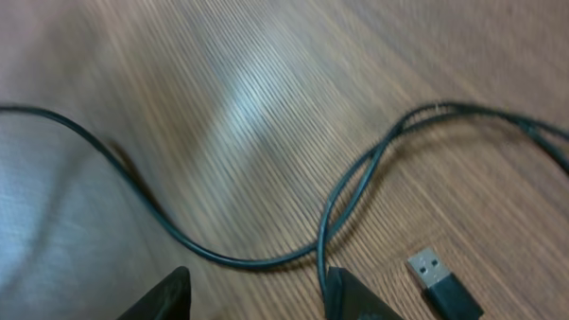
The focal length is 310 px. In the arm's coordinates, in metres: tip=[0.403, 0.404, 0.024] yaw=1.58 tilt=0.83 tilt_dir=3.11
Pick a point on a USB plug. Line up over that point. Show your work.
USB plug: at (452, 301)
Spot straight below the gripper: (259, 286)
Gap right in the picture ≈ 0.075 m
Gap up in the picture ≈ -0.006 m
Picture right, in the arm's axes = (cos(yaw), sin(yaw)) = (cos(1.58), sin(1.58)) = (-0.009, 1.000)
Picture up, in the arm's axes = (-sin(yaw), cos(yaw)) = (-1.000, -0.009)
Move = gap right · picture right + gap up · picture up = 0.075 · (-0.009, 1.000) + (-0.006) · (-1.000, -0.009) = (0.005, 0.075) m
Target = tip + move = (0.403, 0.404) + (0.005, 0.075) = (0.408, 0.479) m
Distance to move = √(0.005² + 0.075²) = 0.075 m
Already lined up (within 0.02 m)? 0.075 ≥ 0.02, so no
